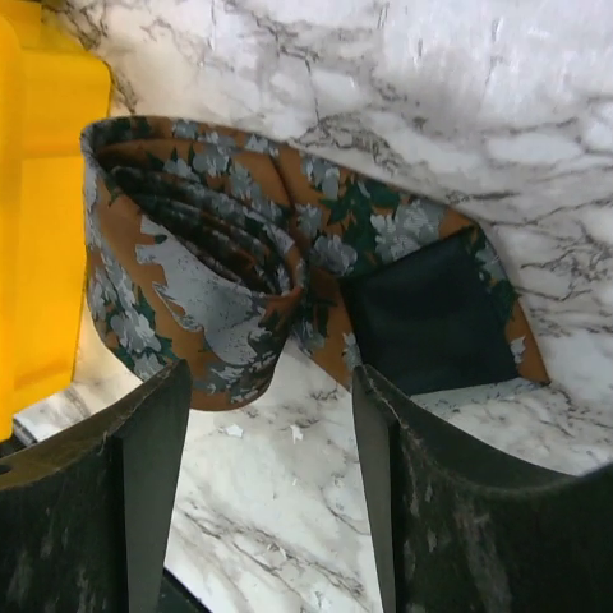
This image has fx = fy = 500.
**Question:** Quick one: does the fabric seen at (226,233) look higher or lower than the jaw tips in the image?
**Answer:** higher

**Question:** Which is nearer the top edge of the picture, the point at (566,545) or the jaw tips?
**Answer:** the jaw tips

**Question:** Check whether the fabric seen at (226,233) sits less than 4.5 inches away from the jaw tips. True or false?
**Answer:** true

